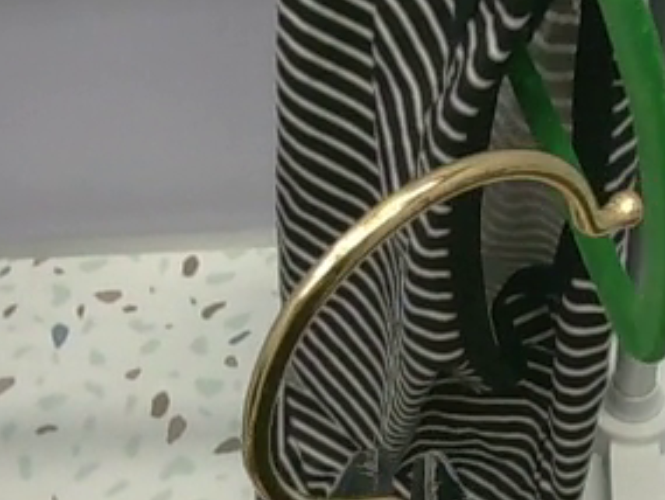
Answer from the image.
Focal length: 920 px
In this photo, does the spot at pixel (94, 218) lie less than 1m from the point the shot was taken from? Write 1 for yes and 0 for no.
1

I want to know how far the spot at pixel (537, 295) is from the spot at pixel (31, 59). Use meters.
approximately 0.435m

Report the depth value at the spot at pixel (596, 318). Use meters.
approximately 0.289m

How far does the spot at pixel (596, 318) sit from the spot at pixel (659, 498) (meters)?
approximately 0.249m

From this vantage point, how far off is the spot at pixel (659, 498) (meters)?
approximately 0.487m

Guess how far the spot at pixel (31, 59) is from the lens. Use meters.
approximately 0.629m

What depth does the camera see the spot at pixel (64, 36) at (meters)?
approximately 0.613m

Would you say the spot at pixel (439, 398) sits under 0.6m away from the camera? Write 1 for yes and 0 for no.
1

